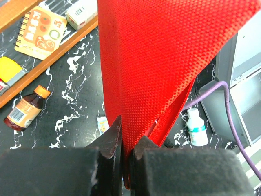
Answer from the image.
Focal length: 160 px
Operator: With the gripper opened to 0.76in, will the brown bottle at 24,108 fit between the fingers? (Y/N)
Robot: N
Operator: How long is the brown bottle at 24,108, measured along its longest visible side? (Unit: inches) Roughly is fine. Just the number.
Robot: 4
